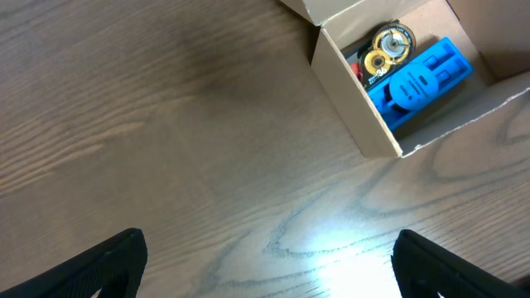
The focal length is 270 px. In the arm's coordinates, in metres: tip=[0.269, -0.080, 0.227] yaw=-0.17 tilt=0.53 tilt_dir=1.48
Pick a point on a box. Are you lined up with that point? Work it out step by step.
Box: pixel (484, 25)
Where the gripper would land: (274, 191)
Offset right in the image ≈ 0.235 m
Offset up in the image ≈ 0.190 m
Image right, in the arm's axes = (cos(yaw), sin(yaw)) = (cos(-0.17), sin(-0.17)) = (0.986, -0.169)
Image up, in the arm's axes = (-sin(yaw), cos(yaw)) = (0.169, 0.986)
Move = offset right × image right + offset up × image up = 0.235 × (0.986, -0.169) + 0.190 × (0.169, 0.986) = (0.264, 0.148) m
Goal = tip + move = (0.269, -0.080) + (0.264, 0.148) = (0.533, 0.068) m
Length of the move = √(0.264² + 0.148²) = 0.303 m
Lined up (within 0.02 m)? 0.303 ≥ 0.02, so no
